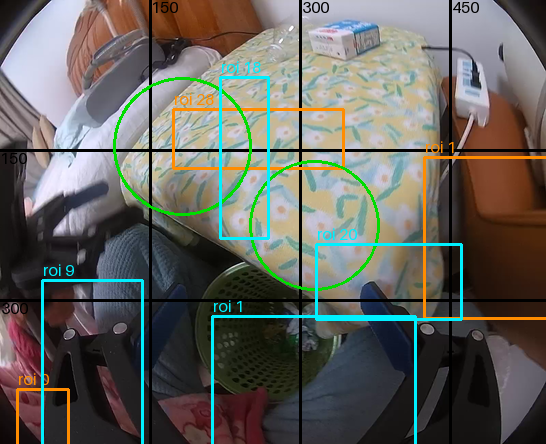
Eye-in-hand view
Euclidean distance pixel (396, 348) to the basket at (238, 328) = 19.0 in.
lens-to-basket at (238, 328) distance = 18.9 in.
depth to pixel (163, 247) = 12.1 in.
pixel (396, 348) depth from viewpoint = 2.5 in.
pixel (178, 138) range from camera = 9.3 in.
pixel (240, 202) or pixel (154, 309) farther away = Pixel (240, 202).
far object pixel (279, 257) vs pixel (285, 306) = Pixel (285, 306).
